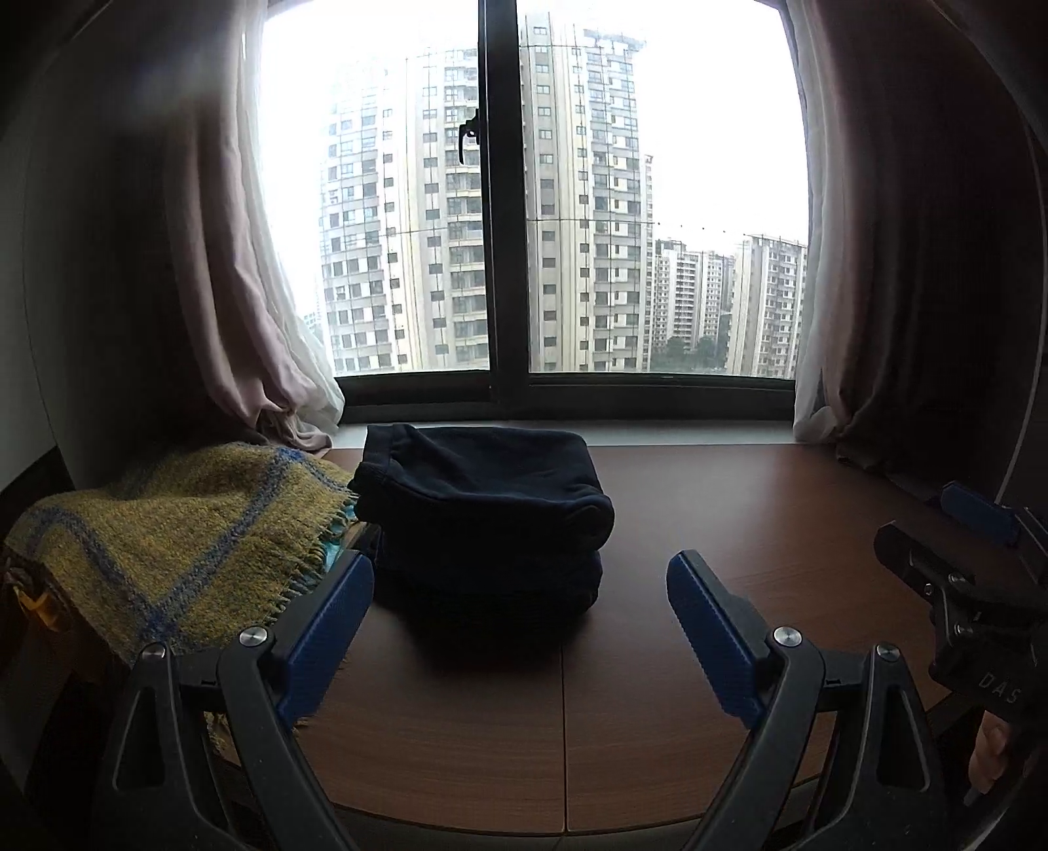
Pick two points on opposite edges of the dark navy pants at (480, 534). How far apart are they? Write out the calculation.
Real size ≈ 19.2 cm
Edges: (476, 602), (487, 427)
Size in the image = √((487 − 476)² + (602 − 427)²) = 175 px
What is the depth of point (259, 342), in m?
0.622
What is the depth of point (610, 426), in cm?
84.3
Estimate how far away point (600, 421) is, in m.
0.865
